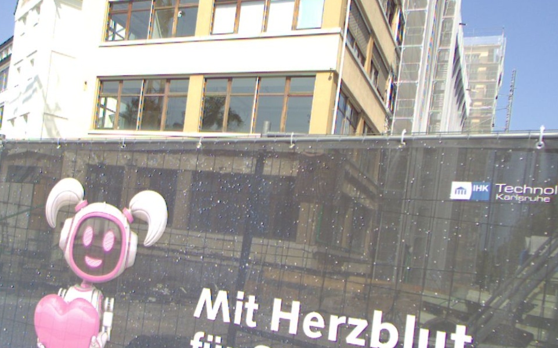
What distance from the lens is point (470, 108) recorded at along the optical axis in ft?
7.85

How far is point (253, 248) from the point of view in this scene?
8.53ft

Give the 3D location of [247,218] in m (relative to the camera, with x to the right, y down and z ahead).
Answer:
(-0.15, 0.20, 2.66)

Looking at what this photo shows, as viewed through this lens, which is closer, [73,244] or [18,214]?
[73,244]

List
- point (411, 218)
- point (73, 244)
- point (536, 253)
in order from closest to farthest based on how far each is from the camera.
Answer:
point (536, 253) < point (411, 218) < point (73, 244)

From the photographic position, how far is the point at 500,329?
85.0 inches

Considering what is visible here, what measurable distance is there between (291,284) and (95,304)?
1.09 meters

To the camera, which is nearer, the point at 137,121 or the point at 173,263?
the point at 173,263

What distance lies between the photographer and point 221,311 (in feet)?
8.54

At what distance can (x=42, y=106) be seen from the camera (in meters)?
38.1

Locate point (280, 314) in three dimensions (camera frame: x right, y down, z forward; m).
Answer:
(0.01, 0.59, 2.47)

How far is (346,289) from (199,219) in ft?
2.53

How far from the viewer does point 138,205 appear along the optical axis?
9.47ft

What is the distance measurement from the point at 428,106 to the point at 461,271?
62cm

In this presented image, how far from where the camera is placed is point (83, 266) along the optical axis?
9.60 feet

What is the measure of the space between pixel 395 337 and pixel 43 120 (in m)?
39.9

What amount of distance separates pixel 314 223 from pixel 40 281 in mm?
1621

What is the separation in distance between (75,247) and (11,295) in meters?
0.55

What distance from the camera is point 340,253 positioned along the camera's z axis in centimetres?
245

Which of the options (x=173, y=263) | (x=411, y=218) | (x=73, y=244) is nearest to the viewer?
(x=411, y=218)

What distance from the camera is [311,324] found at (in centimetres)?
242

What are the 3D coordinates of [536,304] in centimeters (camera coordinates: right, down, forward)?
(90, 46, 217)

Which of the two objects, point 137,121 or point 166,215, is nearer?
point 166,215
